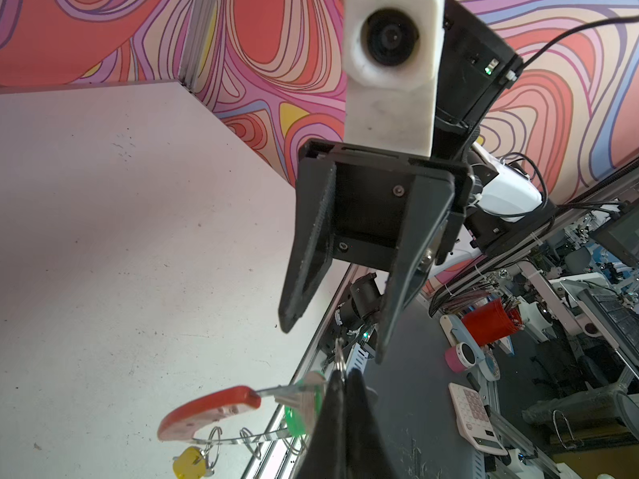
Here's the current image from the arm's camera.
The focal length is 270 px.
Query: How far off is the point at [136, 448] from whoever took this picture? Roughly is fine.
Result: 0.36 m
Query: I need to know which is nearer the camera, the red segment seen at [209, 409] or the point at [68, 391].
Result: the red segment seen at [209, 409]
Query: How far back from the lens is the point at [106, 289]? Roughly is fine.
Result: 0.44 m
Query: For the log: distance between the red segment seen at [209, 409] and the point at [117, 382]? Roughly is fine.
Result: 0.37 m
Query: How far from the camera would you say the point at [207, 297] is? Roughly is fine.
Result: 0.51 m
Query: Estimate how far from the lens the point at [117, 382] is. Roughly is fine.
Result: 0.38 m
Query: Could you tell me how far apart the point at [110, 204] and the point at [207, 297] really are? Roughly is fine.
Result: 0.23 m
